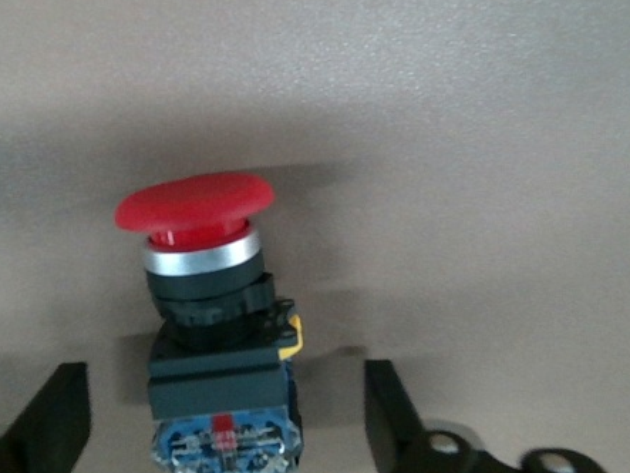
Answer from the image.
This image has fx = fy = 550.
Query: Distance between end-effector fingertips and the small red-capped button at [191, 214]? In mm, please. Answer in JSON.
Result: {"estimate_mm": 61}
